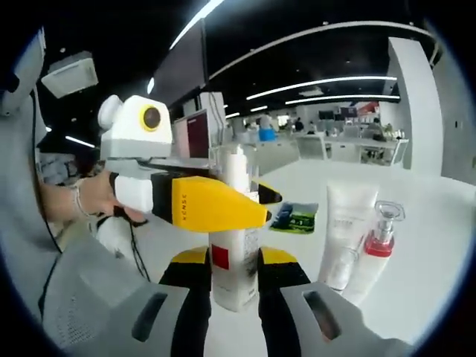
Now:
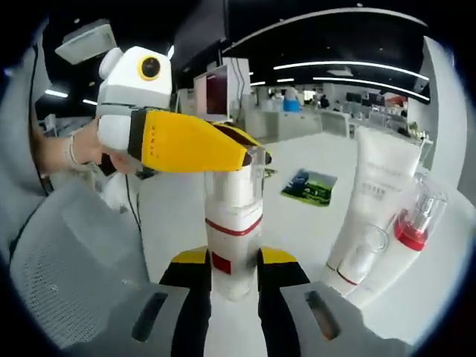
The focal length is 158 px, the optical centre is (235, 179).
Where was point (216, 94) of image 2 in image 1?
[198, 138]
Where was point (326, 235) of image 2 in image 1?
[315, 257]
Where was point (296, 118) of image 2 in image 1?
[273, 146]
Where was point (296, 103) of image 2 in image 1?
[271, 131]
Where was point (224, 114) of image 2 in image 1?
[207, 157]
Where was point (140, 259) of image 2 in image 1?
hidden
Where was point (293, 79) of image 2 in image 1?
[266, 107]
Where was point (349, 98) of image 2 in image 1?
[322, 116]
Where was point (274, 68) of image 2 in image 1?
[247, 98]
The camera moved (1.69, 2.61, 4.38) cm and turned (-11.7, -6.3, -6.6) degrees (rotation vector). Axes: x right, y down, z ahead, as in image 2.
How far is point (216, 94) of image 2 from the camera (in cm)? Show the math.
Match in image 1: (198, 138)
Lens distortion: too large to triangulate
Depth ≈ 62.5 cm
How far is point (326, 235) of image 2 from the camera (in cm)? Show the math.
Match in image 1: (315, 257)
Lens distortion: too large to triangulate
Depth ≈ 22.6 cm
